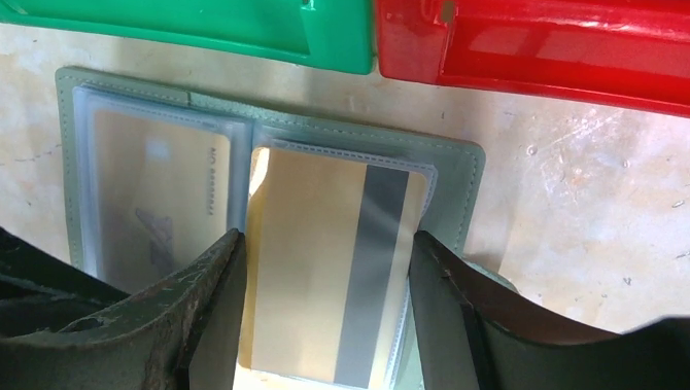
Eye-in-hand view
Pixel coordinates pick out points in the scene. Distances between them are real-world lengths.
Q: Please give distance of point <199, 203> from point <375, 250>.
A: About 6.5 centimeters.
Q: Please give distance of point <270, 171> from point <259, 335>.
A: About 6.7 centimeters.
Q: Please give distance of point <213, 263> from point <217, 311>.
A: About 1.4 centimeters.
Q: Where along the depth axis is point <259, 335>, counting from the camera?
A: About 16.9 centimeters.
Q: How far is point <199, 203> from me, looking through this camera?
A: About 16.0 centimeters.
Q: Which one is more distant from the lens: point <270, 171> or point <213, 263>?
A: Point <270, 171>.
